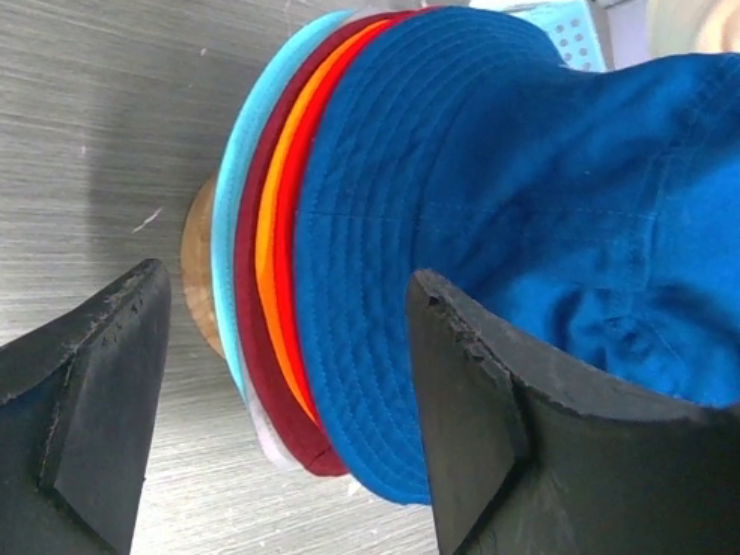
distance gripper fingertips→the blue hat near column 567, row 185 in centimetres?
12.0
